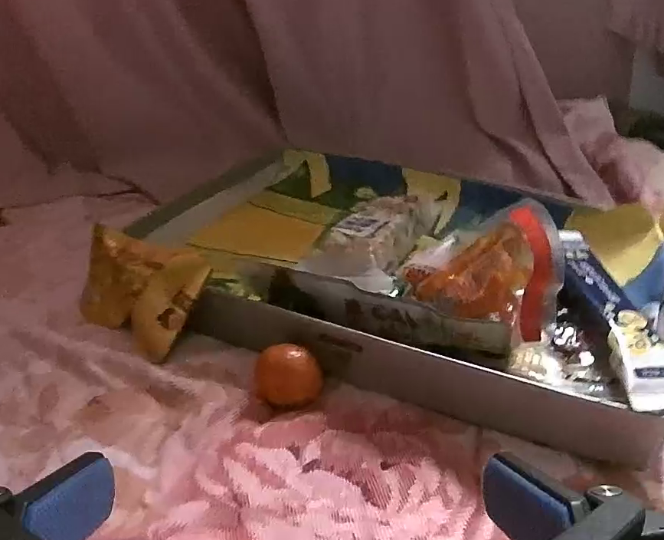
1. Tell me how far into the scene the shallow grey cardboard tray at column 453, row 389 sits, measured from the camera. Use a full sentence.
The depth at the shallow grey cardboard tray at column 453, row 389 is 266mm.
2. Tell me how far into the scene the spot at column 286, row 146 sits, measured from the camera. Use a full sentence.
The depth at the spot at column 286, row 146 is 641mm.
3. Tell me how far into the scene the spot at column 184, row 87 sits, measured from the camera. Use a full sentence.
The depth at the spot at column 184, row 87 is 580mm.
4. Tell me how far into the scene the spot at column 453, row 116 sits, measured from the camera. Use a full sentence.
The depth at the spot at column 453, row 116 is 611mm.
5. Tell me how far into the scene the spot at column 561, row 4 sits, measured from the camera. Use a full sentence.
The depth at the spot at column 561, row 4 is 691mm.
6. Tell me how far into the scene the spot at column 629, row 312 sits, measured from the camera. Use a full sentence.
The depth at the spot at column 629, row 312 is 276mm.
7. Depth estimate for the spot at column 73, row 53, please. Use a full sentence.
The spot at column 73, row 53 is at a depth of 506mm.
